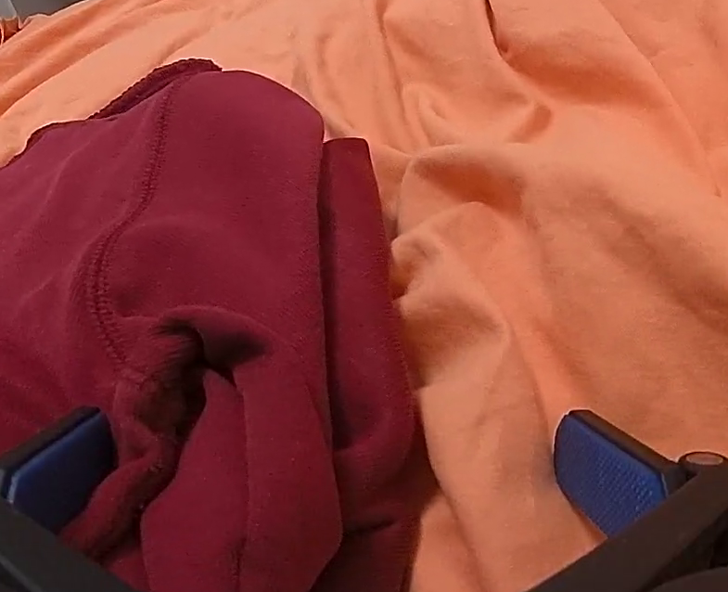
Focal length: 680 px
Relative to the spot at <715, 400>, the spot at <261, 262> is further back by 5cm.
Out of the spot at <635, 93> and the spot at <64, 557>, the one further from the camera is the spot at <635, 93>.
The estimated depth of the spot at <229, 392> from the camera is 14cm.
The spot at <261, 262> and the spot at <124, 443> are 7cm apart.
